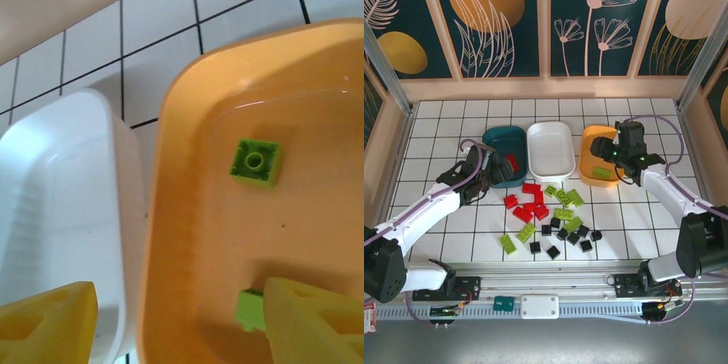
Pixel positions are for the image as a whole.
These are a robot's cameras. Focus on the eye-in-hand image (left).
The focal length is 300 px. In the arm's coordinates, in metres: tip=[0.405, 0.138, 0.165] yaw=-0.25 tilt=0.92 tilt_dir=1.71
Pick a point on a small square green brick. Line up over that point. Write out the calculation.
Small square green brick: pixel (255, 160)
Spot straight below the gripper: (259, 295)
Error right in the picture ~ 0.005 m
Error up in the picture ~ 0.098 m
Picture right, in the arm's axes = (cos(yaw), sin(yaw)) = (cos(-0.25), sin(-0.25)) = (0.969, -0.247)
Picture up, in the arm's axes = (-sin(yaw), cos(yaw)) = (0.247, 0.969)
Move = error right * picture right + error up * picture up = 0.005 * (0.969, -0.247) + 0.098 * (0.247, 0.969) = (0.029, 0.094) m
Goal = tip + move = (0.405, 0.138) + (0.029, 0.094) = (0.434, 0.232) m
Distance to move = sqrt(0.029**2 + 0.094**2) = 0.098 m
Lined up already (within 0.02 m)? 0.098 >= 0.02, so no
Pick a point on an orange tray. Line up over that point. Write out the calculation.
Orange tray: pixel (179, 190)
Spot straight below the gripper: (259, 295)
Error right in the picture ~ -0.053 m
Error up in the picture ~ 0.079 m
Picture right, in the arm's axes = (cos(yaw), sin(yaw)) = (cos(-0.25), sin(-0.25)) = (0.969, -0.247)
Picture up, in the arm's axes = (-sin(yaw), cos(yaw)) = (0.247, 0.969)
Move = error right * picture right + error up * picture up = -0.053 * (0.969, -0.247) + 0.079 * (0.247, 0.969) = (-0.032, 0.090) m
Goal = tip + move = (0.405, 0.138) + (-0.032, 0.090) = (0.373, 0.228) m
Distance to move = sqrt((-0.032)**2 + 0.090**2) = 0.096 m
Lined up already (within 0.02 m)? 0.096 >= 0.02, so no
